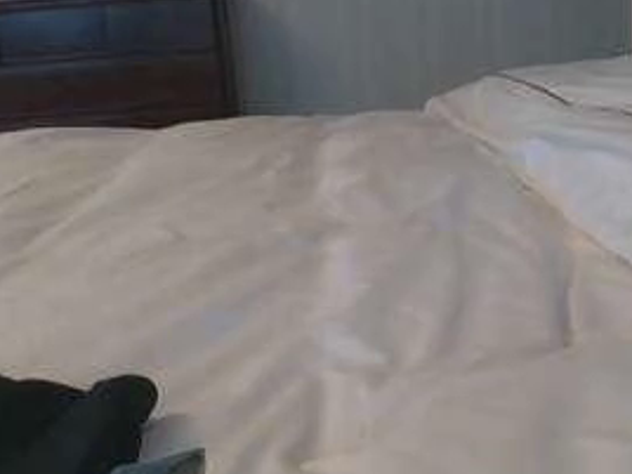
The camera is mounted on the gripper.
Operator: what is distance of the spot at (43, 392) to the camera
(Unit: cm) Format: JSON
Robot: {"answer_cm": 56.3}
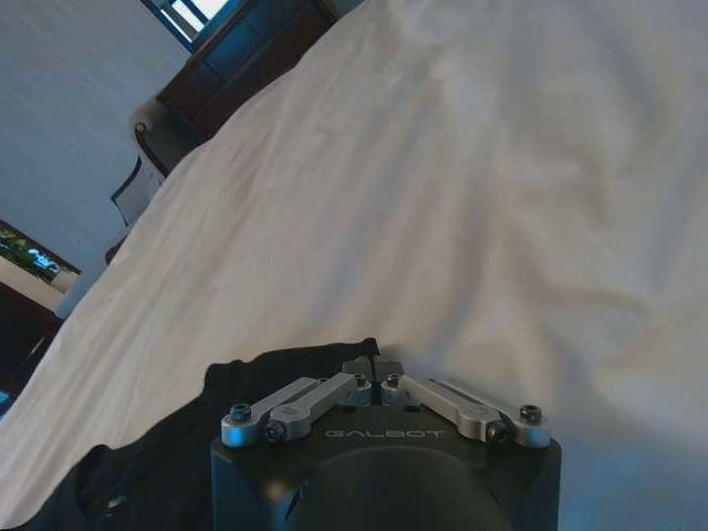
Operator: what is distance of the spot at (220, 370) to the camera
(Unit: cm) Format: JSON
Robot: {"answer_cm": 30.6}
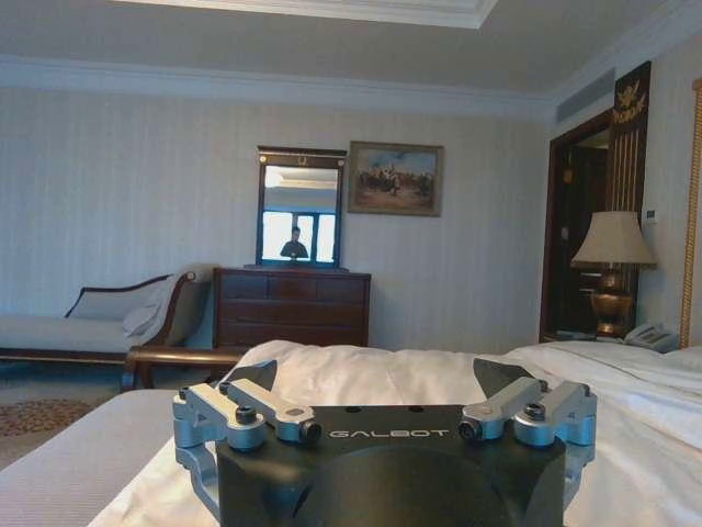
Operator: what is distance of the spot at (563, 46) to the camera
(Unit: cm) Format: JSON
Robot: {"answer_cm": 293.4}
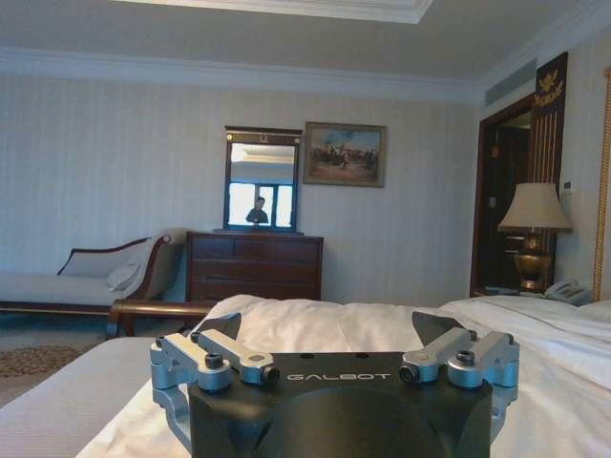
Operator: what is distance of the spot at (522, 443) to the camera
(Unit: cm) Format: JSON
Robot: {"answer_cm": 64.9}
